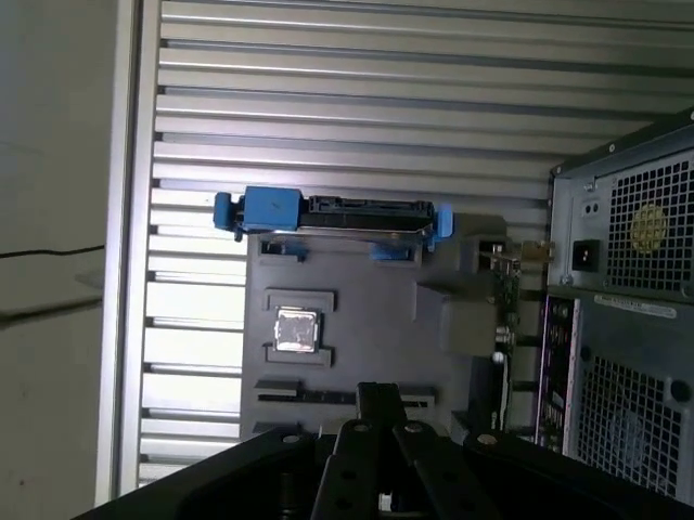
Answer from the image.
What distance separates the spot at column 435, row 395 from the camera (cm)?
35.8 centimetres
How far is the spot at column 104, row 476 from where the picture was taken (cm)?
36.4 centimetres
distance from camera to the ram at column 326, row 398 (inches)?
13.7 inches
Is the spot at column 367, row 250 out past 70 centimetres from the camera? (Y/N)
N
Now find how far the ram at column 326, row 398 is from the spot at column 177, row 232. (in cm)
18.8 centimetres
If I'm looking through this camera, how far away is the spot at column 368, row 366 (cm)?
35.7 centimetres
